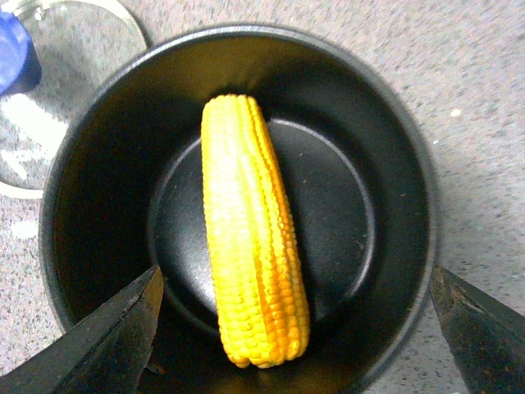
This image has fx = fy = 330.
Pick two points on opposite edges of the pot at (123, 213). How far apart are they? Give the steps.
Real size ≈ 16.9 cm
Edges: (42, 209), (437, 209)
Apparent size = 437 − 42 = 395 px
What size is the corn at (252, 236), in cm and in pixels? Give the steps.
Real size ≈ 15.2 cm
Edges: (233, 95), (270, 366)
Apparent size = √((270 − 233)² + (366 − 95)²) = 274 px
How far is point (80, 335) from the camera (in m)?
0.070
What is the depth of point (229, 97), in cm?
19.5
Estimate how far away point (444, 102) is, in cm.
20.8
